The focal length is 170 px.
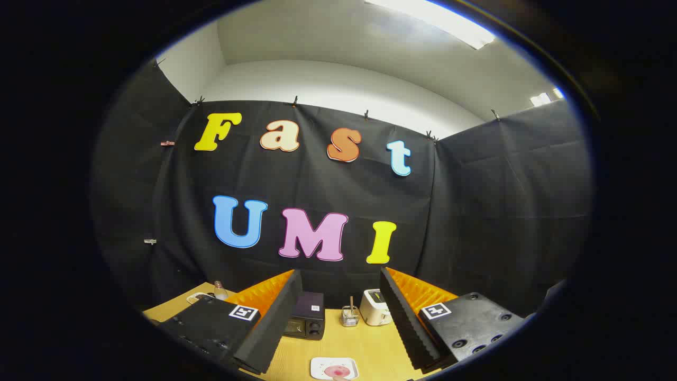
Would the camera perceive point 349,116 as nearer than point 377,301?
No

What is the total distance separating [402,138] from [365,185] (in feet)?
1.736

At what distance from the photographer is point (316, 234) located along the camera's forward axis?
90.6cm

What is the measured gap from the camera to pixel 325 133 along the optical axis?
3.240 ft

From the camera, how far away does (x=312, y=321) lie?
439mm

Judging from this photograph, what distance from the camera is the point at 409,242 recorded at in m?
1.031

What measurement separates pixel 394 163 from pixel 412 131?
0.406 metres

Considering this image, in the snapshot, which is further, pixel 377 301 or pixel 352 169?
pixel 352 169

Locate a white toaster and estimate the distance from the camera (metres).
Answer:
(374, 307), 0.589 metres

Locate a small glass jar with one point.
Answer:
(349, 316)

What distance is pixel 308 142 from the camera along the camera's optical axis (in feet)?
3.107

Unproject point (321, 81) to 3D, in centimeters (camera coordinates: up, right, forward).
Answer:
(134.8, -21.7, 137.7)

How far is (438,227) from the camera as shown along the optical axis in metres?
1.045

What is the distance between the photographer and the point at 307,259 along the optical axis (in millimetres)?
881

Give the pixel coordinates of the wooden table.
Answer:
(370, 344)

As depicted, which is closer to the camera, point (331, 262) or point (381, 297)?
point (381, 297)

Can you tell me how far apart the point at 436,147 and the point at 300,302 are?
152.0 centimetres

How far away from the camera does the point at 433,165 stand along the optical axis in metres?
1.181

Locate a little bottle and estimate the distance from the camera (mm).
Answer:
(220, 290), 453 mm

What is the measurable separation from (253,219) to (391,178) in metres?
0.865

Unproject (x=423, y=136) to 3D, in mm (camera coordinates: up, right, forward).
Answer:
(561, 646, 1214)
